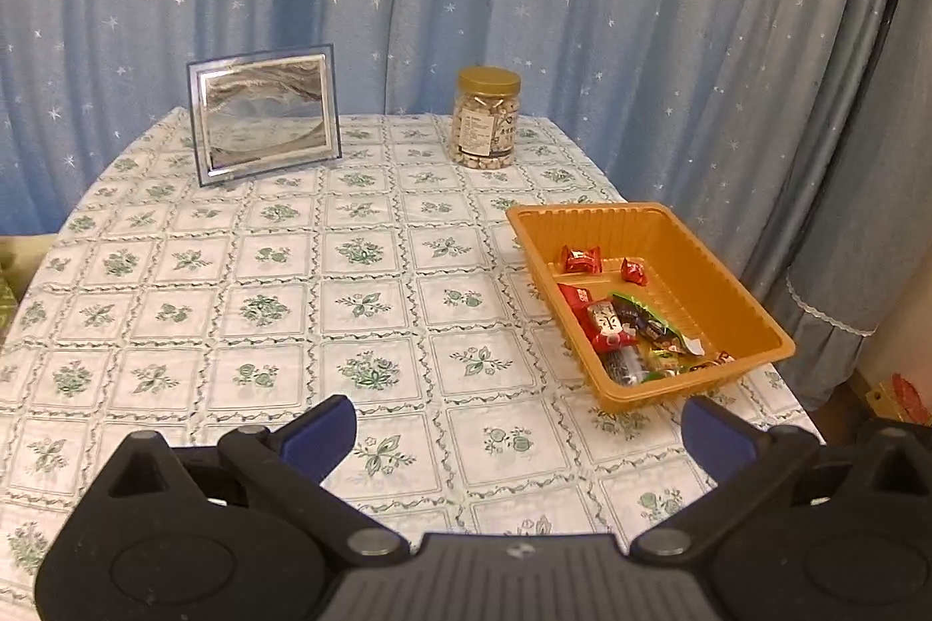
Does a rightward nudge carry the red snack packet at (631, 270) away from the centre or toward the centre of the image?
Away from the centre.
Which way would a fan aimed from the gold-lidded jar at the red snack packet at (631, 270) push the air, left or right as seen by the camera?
Right.
